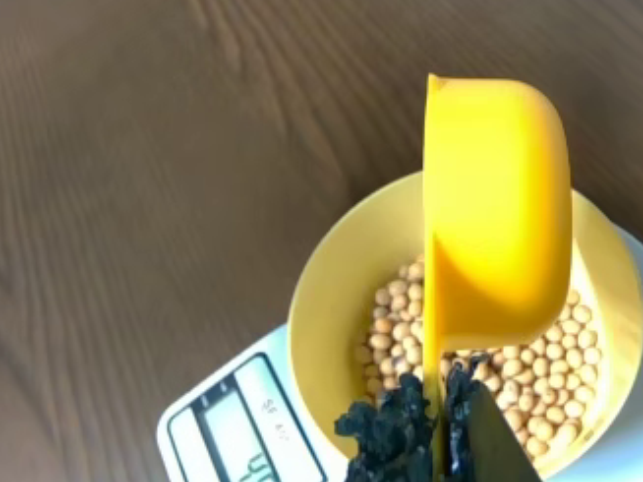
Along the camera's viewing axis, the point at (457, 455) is 7.5 centimeters out.
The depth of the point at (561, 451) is 20.8 centimeters.
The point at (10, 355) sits 37.6 centimeters from the camera.
